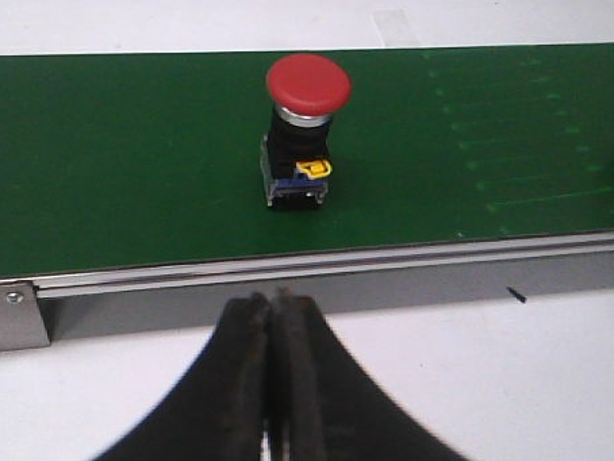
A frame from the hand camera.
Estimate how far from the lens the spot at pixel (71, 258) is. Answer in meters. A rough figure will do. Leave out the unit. 0.31
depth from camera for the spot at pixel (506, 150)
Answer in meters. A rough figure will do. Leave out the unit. 0.39
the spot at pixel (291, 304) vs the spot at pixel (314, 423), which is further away spot at pixel (291, 304)
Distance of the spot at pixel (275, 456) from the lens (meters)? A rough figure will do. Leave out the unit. 0.10
